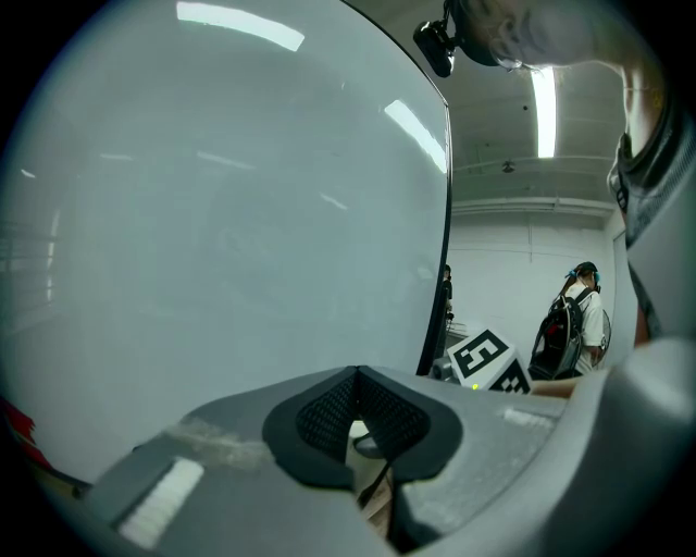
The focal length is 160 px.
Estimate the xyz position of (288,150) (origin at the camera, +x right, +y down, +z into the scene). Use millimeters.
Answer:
(-49, -104, 108)

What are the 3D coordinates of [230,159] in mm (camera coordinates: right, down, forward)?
(-83, -84, 84)

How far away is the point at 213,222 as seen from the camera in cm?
8.7

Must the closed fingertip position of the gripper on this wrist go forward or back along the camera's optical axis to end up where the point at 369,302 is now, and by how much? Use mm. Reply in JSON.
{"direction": "forward", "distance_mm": 72}

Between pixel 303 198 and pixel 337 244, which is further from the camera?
pixel 337 244

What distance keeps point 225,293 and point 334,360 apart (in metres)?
0.12

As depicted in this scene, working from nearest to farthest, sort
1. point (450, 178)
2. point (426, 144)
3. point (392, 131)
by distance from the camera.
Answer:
point (392, 131), point (426, 144), point (450, 178)

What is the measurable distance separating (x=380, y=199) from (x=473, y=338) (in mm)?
199

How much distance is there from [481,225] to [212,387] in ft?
9.34

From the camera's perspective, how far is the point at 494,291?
5.805 ft

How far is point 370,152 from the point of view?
6.15 inches

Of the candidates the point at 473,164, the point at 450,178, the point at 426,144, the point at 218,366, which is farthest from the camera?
the point at 473,164

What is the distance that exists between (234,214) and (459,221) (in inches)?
109.92

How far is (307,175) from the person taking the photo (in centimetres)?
12.1

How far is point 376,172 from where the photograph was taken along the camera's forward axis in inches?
6.50

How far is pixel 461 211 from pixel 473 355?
275.5 cm

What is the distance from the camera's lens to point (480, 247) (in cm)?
192.3

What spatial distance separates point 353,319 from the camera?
0.17 m

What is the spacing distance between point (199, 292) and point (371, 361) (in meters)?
0.20

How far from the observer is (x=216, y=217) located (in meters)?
0.09

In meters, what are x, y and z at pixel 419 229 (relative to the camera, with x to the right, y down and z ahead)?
(0.102, -0.074, 0.225)

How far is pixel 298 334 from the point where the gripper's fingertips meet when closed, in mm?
58

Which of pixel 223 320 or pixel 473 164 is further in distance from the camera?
pixel 473 164

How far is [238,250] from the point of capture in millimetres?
100

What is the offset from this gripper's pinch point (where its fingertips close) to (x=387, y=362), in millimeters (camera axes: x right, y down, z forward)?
(47, 68, 111)

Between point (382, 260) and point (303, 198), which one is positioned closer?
point (303, 198)

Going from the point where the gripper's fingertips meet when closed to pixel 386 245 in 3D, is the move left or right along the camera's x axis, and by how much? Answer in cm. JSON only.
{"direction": "right", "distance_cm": 3.5}
